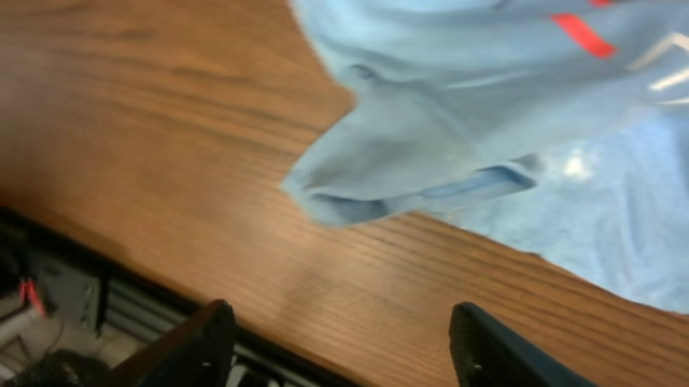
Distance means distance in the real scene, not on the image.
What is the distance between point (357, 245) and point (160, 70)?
183mm

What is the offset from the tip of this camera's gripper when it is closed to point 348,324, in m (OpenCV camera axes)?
(0.006, 0.071, 0.185)

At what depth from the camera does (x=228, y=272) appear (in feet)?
0.946

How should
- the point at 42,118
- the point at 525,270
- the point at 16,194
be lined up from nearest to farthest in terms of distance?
the point at 525,270 < the point at 42,118 < the point at 16,194

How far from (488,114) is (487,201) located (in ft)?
0.179

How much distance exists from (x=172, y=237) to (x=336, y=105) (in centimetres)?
17.8

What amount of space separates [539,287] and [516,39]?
159 mm

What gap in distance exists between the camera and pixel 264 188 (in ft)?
0.830

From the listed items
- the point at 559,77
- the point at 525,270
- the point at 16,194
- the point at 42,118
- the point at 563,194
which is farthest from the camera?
the point at 16,194

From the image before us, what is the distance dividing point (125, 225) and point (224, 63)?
170mm

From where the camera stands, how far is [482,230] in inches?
8.96

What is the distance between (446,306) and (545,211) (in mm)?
96

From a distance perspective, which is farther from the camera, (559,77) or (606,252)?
(606,252)

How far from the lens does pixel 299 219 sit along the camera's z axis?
256 millimetres

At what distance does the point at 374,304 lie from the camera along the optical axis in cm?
26.7

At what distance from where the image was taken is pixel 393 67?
20.4 cm

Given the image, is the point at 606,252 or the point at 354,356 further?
the point at 354,356

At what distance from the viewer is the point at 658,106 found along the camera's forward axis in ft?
0.600

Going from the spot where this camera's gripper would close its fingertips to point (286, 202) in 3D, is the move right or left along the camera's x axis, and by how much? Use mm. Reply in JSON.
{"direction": "left", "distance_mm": 39}

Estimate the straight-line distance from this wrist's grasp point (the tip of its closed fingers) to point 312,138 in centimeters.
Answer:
15.4

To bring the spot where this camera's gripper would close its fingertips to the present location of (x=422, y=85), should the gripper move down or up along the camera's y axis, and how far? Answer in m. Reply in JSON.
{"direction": "up", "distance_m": 0.097}

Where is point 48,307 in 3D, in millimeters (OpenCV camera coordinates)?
(-269, 107, 318)

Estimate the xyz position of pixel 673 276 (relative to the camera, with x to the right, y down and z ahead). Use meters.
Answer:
(0.202, 0.052, 0.210)

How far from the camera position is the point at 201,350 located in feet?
0.244

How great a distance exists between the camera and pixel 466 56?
19.4 centimetres

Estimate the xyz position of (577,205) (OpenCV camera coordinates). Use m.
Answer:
(0.143, 0.008, 0.209)

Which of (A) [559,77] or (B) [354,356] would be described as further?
(B) [354,356]
